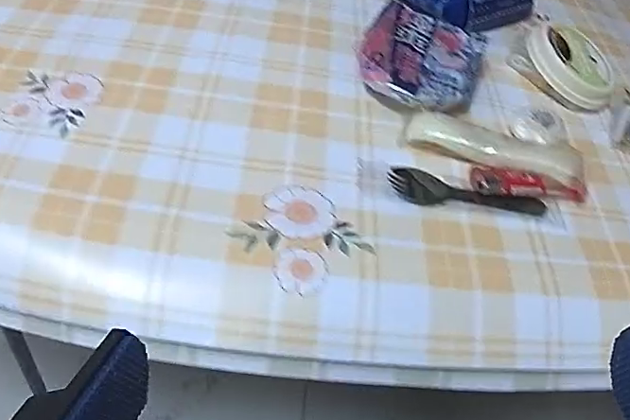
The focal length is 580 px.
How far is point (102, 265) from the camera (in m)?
0.263
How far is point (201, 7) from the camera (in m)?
0.449
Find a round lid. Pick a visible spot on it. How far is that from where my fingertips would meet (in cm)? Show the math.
Where the fingertips would meet: at (374, 316), depth: about 13.1 cm
Round lid: at (570, 62), depth: about 45.7 cm
Forward = object depth - fingertip depth = 45.7 - 13.1 = 32.6 cm
Right of the fingertips: about 16.1 cm
Down from the fingertips: about -11.8 cm
Total distance = sqrt(forward^2 + right^2 + down^2) = sqrt(32.6^2 + 16.1^2 + (-11.8)^2) = 38.2 cm
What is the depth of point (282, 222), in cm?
30.8
